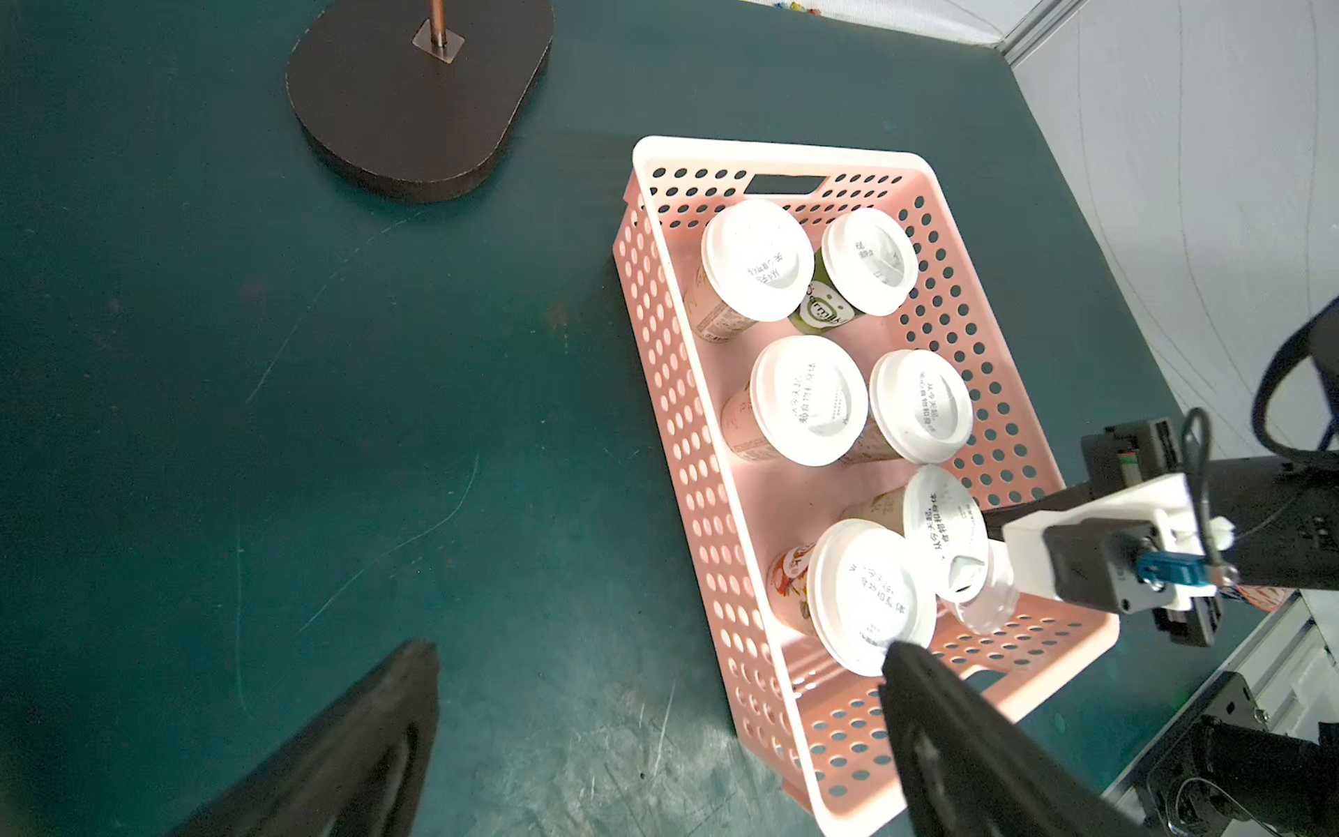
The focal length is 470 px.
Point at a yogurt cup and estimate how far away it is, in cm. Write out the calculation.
Position in the image: (797, 413)
Edge pixels: (789, 459), (801, 335)
Size in the image = √((801 - 789)² + (459 - 335)²) = 125 px
Actual size ≈ 6.7 cm
Depth = focal length · actual size / size in the image = 470 · 6.7 / 125 = 25.2 cm
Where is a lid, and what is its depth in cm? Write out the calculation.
Position in the image: (872, 266)
Edge pixels: (844, 215), (898, 306)
Size in the image = √((898 - 844)² + (306 - 215)²) = 106 px
Actual size ≈ 6.7 cm
Depth = focal length · actual size / size in the image = 470 · 6.7 / 106 = 29.7 cm
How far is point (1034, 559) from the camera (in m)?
0.225
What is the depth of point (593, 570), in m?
0.270
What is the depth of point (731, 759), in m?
0.268
